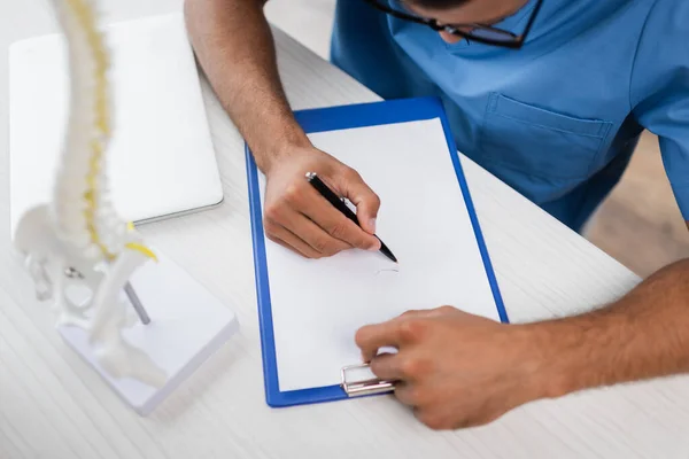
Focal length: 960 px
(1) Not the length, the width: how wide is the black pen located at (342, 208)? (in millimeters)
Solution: ~9 mm
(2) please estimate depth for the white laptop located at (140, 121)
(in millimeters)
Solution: ~1019 mm
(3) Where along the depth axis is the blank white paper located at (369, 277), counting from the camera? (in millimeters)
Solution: ~919 mm
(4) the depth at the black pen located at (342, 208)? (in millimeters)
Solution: ~929 mm
